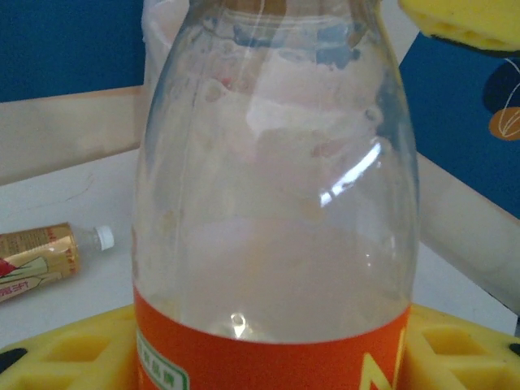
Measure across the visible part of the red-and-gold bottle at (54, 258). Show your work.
Actual size ~ 6.4 cm
Edge pixels: (49, 226), (58, 280)
Size in the image = sqrt((58 - 49)**2 + (280 - 226)**2) = 55 px
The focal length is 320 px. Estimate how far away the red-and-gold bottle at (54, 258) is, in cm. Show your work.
Depth = focal length * actual size / size in the image = 320 * 6.4 / 55 = 37.2 cm
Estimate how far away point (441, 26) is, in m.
0.130
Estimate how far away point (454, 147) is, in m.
0.631
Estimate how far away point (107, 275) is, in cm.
41.4
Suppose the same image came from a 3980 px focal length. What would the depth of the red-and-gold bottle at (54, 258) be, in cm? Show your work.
Depth = focal length * actual size / size in the image = 3980 * 6.4 / 55 = 463.1 cm
